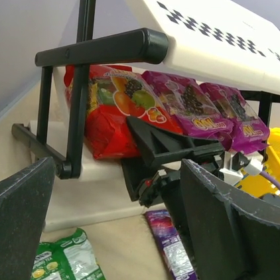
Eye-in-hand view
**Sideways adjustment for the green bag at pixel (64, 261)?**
10.7cm left

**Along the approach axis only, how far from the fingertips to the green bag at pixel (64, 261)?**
roughly 3.8cm

